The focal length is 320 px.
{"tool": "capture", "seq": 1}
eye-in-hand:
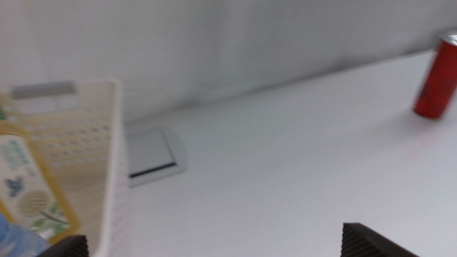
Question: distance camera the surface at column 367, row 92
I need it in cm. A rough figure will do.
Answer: 59 centimetres

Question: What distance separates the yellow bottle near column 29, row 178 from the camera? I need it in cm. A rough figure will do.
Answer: 33 centimetres

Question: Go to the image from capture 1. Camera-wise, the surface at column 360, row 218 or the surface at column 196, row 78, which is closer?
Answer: the surface at column 360, row 218

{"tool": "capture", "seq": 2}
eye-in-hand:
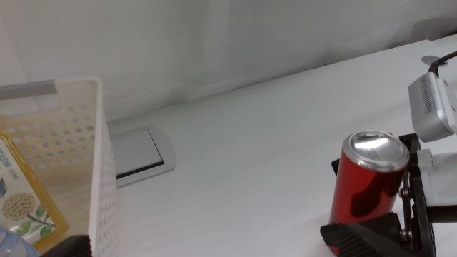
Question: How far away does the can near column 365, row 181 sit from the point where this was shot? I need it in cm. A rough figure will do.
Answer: 28 centimetres

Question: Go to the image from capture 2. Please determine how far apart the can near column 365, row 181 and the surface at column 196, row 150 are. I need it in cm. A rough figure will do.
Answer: 27 centimetres

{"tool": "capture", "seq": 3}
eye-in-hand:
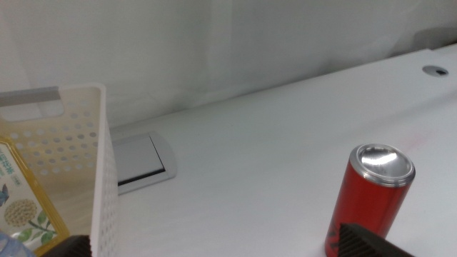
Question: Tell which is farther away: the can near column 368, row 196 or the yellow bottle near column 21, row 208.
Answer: the yellow bottle

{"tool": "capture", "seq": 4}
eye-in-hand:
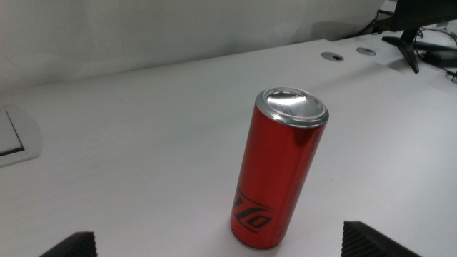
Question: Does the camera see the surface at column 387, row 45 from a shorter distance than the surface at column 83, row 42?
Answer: no

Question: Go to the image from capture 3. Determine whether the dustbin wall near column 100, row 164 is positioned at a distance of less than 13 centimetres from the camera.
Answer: no

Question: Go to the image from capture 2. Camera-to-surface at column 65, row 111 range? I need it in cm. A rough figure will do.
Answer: 40 centimetres

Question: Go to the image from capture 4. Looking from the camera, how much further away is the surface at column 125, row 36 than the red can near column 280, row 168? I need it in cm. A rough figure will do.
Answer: 27 centimetres

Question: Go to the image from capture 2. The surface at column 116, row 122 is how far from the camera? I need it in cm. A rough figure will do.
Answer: 54 centimetres

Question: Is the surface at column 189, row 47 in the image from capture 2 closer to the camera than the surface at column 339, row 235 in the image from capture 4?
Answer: no

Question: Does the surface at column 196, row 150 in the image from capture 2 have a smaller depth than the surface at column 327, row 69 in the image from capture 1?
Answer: yes

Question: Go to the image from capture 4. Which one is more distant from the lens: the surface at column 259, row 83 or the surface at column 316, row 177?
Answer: the surface at column 259, row 83

